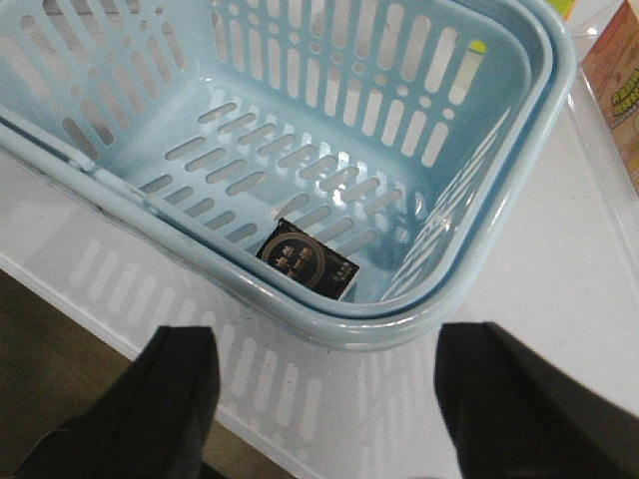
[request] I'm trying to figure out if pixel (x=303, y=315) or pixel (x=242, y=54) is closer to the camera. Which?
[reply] Pretty sure it's pixel (x=303, y=315).
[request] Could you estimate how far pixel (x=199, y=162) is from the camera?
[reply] Pixel (x=199, y=162) sits about 435 mm away.
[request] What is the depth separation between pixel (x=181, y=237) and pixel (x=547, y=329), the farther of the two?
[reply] Around 177 mm deeper.
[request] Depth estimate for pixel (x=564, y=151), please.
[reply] 458 mm from the camera.
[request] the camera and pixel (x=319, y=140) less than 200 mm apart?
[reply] No.
